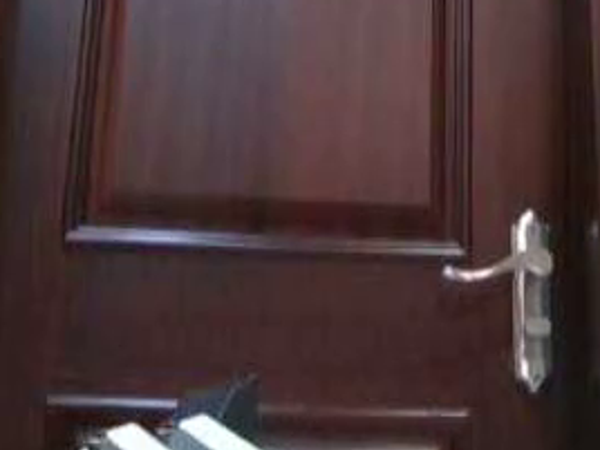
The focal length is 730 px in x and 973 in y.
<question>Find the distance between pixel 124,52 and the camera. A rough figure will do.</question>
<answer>About 0.82 metres.</answer>
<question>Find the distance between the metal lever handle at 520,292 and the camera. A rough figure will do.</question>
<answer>About 0.75 metres.</answer>
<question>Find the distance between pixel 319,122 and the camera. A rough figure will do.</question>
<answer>About 0.80 metres.</answer>
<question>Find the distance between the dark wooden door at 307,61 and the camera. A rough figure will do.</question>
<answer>About 0.81 metres.</answer>
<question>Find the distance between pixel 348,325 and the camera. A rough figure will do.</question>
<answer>About 0.77 metres.</answer>
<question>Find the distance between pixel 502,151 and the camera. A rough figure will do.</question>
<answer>About 0.78 metres.</answer>
